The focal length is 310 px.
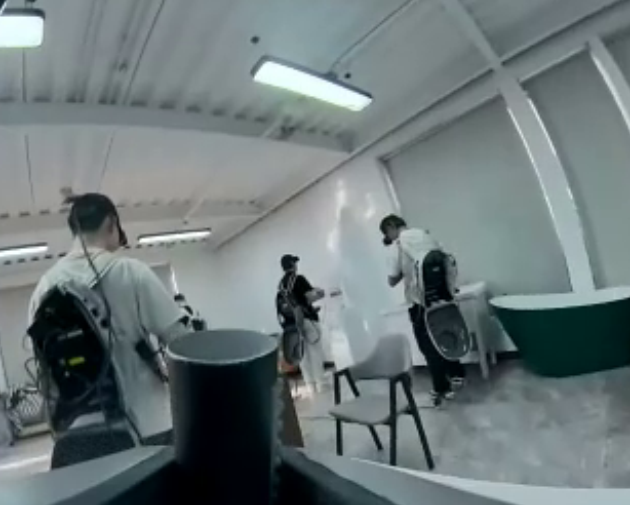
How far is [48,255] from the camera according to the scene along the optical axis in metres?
3.856

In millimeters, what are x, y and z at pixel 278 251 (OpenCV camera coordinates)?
(-602, -24, 5160)

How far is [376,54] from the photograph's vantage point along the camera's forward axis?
2555 mm

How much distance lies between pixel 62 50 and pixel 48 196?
2002 mm

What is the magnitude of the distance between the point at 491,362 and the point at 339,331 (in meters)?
1.883

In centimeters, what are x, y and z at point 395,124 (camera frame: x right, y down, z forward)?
(92.1, -142.0, 349.9)

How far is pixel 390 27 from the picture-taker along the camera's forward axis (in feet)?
7.467

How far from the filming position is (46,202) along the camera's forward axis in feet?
8.727

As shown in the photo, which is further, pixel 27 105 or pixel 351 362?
pixel 351 362

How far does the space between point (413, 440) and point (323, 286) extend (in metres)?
2.798

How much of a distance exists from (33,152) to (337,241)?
12.059ft

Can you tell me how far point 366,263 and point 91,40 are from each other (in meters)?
3.616

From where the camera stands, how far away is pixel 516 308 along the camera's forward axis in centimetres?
238.3

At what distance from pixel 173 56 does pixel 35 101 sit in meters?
1.024

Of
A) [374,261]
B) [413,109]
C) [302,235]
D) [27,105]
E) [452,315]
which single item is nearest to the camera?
[27,105]

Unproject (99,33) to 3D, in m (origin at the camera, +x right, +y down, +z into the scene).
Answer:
(-1.159, -1.366, 1.379)

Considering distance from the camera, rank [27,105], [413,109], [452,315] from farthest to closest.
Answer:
[413,109]
[452,315]
[27,105]

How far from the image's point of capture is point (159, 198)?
12.242ft

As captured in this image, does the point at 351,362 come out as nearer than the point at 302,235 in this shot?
Yes

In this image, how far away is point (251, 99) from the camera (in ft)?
8.551

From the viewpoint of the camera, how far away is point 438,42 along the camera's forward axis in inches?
101.01

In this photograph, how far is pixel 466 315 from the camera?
2917 mm

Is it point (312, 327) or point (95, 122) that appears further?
point (312, 327)
